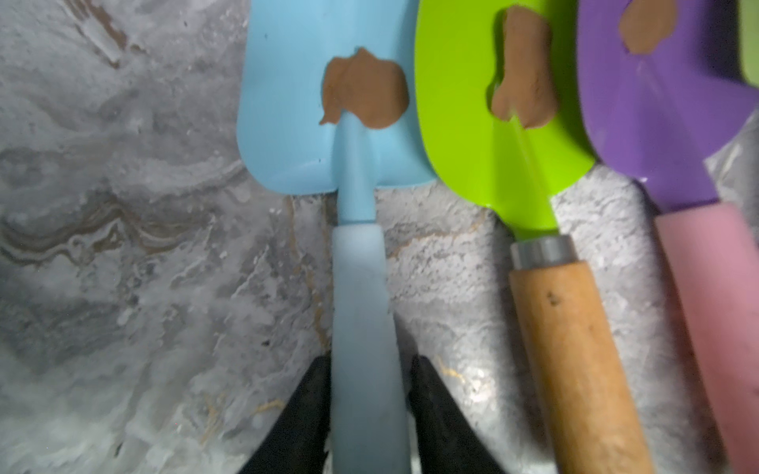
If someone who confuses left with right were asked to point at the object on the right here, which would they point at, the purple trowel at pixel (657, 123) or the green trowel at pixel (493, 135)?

the green trowel

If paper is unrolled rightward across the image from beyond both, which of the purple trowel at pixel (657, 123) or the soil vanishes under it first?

the soil

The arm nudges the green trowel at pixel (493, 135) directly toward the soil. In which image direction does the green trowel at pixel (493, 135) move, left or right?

left

